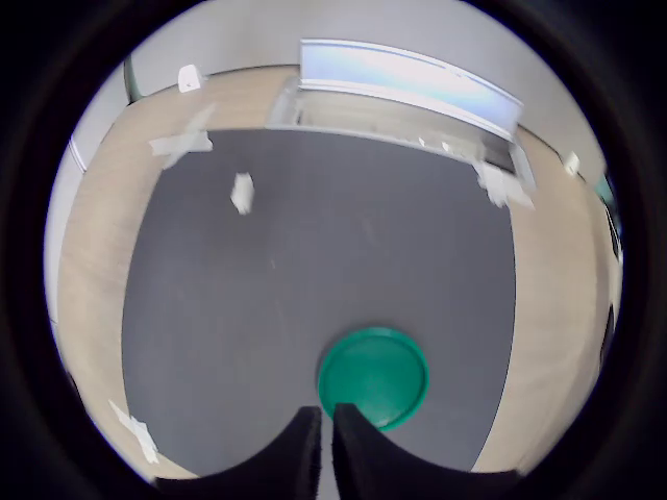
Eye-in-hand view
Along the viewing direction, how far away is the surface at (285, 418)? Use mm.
197
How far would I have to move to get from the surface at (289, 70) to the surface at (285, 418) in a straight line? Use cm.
41.5
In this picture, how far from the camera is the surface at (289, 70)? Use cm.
32.1
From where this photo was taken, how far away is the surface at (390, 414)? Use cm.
19.9
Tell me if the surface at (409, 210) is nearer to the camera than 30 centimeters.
yes
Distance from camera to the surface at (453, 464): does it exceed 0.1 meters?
yes
